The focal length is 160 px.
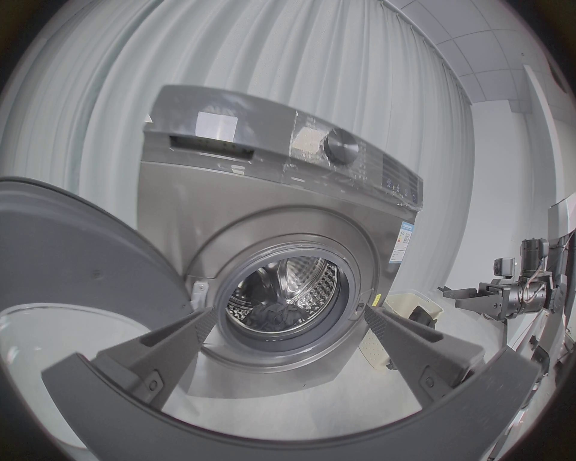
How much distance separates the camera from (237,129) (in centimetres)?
18.2

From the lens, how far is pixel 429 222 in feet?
3.46

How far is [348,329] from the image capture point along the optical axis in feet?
1.29

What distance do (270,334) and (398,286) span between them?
1.26 metres

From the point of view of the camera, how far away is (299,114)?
207 mm

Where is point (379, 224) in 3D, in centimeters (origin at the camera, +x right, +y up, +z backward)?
(19.8, 1.2, -30.5)

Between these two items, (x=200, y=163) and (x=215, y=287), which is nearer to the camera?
(x=200, y=163)

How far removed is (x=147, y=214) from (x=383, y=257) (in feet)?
1.56

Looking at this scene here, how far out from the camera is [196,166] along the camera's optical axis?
0.19 meters

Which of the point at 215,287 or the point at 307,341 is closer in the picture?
the point at 215,287

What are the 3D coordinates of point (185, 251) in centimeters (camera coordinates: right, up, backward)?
(-15.8, -3.3, -21.4)

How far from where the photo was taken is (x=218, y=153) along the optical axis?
191mm

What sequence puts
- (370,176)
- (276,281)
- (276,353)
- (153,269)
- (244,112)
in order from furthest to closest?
(276,281) → (276,353) → (370,176) → (244,112) → (153,269)

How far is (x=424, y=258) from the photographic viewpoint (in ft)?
3.85

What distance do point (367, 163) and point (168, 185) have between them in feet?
1.08

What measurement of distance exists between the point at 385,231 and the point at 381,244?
0.03 m

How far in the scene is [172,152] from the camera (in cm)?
17.1

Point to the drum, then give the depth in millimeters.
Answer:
(283, 294), 640 millimeters
